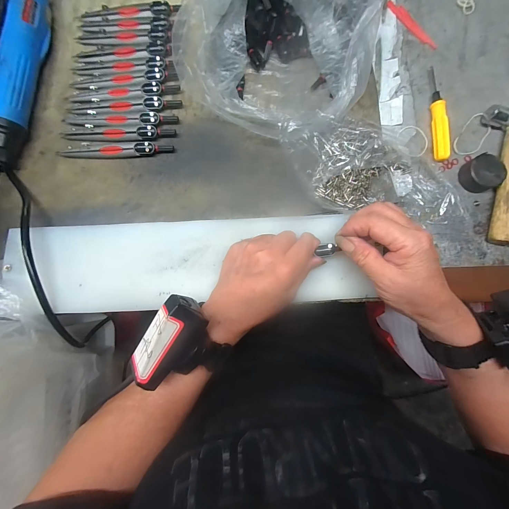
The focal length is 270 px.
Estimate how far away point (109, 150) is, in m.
0.295
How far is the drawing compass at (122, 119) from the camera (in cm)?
30.5
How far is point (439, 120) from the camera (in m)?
0.306
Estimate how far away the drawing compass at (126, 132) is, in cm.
30.4
